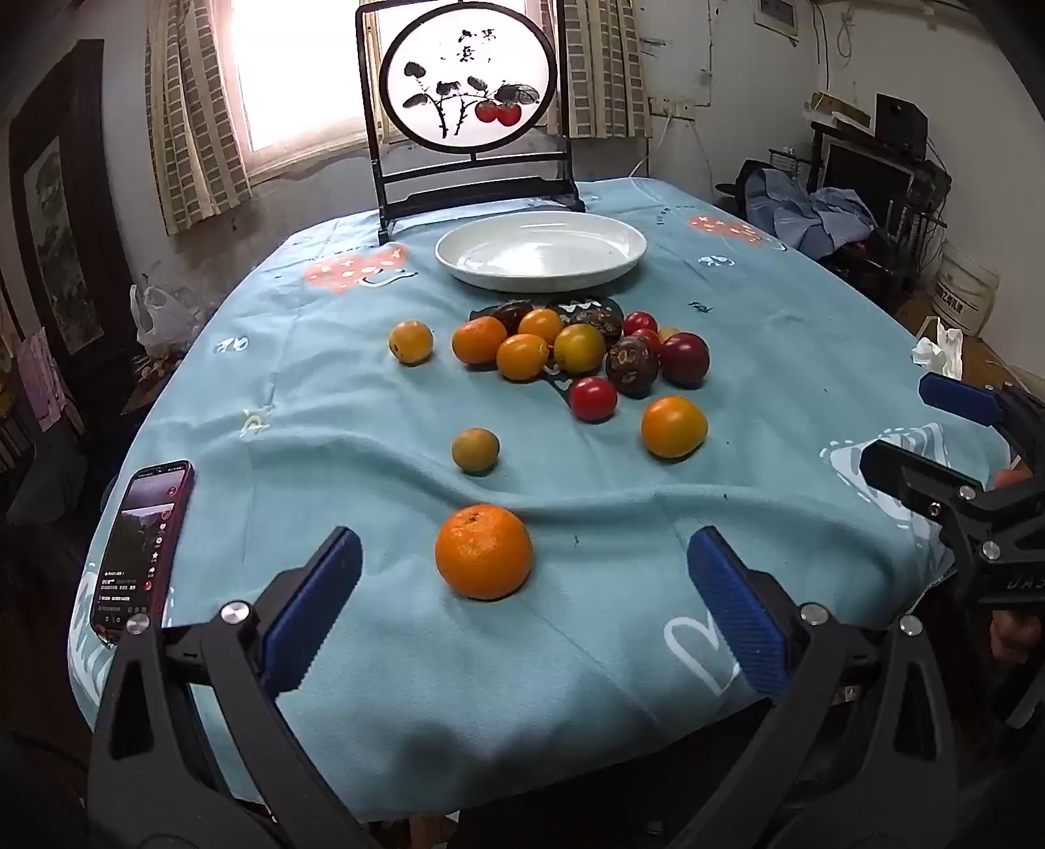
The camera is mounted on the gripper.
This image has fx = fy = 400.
Input: If the two objects were slid sideways until they lined up along the camera's line of sight, which would be blocked from view, the orange at [484, 549] or the dark brown fruit at [633, 364]?
Output: The dark brown fruit.
Input: Suppose the gripper picks items starting from the bottom of the frame and working up. Which of the orange at [484, 549] or the dark brown fruit at [633, 364] does it pick first?
Output: The orange.
Input: A shout from the camera bounces off each object. Which of the dark brown fruit at [633, 364] or the orange at [484, 549] sends its echo back slower?
Output: The dark brown fruit.
